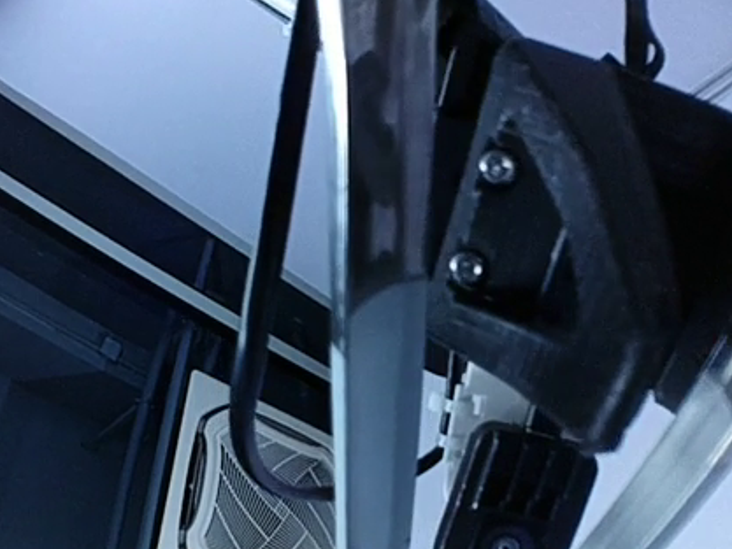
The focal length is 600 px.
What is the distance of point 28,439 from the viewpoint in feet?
7.055

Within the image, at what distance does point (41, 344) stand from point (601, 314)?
8.098 ft

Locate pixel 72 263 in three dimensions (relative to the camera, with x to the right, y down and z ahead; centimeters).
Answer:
(-124.3, -4.8, 233.5)

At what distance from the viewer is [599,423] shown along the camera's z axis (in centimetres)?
6.2

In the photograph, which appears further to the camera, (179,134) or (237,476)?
(237,476)

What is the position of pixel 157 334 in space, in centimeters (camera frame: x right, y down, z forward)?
(-90.7, 25.9, 248.7)

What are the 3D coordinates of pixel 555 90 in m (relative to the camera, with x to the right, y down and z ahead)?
(0.030, -0.029, 0.088)

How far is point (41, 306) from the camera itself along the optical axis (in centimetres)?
218.1

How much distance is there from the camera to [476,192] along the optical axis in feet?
0.380

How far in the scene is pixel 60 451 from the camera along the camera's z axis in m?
2.221

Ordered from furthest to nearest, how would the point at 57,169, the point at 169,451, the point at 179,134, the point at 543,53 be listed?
the point at 57,169
the point at 169,451
the point at 179,134
the point at 543,53

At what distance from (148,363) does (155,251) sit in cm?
48.7

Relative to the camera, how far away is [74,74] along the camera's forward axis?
82.8 cm

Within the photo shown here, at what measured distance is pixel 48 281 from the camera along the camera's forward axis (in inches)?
89.01

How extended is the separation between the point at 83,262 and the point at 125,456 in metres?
0.832

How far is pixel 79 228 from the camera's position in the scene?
2209 millimetres

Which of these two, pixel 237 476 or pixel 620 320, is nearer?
pixel 620 320

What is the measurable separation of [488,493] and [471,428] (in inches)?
0.91

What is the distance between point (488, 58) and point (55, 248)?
8.299 feet

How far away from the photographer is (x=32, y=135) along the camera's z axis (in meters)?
2.211

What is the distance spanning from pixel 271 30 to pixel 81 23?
28.8cm

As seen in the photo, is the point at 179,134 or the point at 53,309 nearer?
the point at 179,134

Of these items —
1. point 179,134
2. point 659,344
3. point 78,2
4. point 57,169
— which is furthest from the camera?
point 57,169
